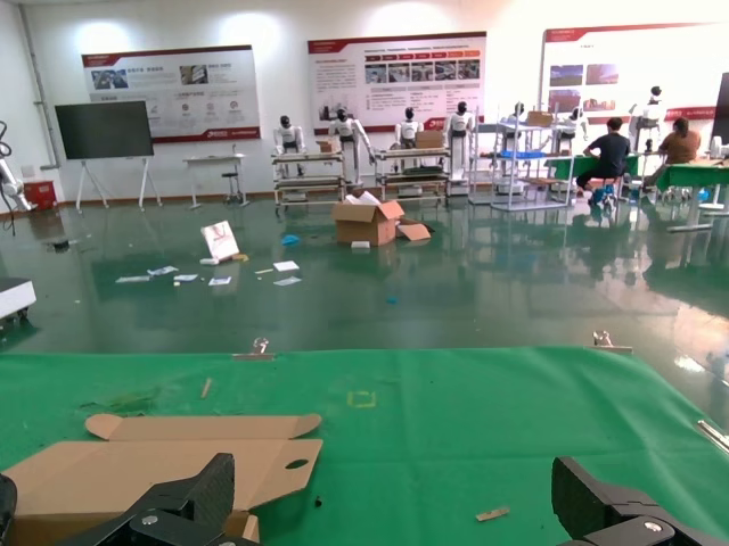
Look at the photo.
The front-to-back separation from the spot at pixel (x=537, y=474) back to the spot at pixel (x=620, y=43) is 19 ft.
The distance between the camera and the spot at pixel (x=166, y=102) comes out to 22 ft.
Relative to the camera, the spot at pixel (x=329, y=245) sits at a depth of 16 ft.
